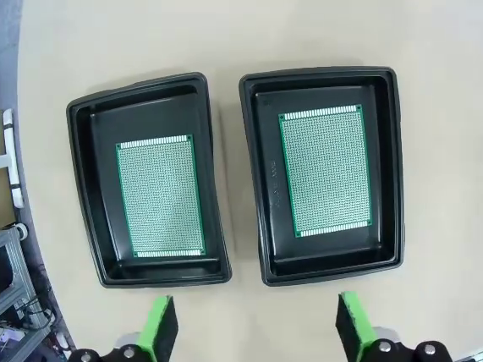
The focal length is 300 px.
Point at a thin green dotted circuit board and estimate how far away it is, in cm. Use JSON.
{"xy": [325, 147], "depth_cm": 27.6}
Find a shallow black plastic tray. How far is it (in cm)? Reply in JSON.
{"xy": [332, 255], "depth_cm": 30.0}
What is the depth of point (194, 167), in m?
0.281
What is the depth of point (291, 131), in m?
0.273
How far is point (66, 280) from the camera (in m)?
0.318
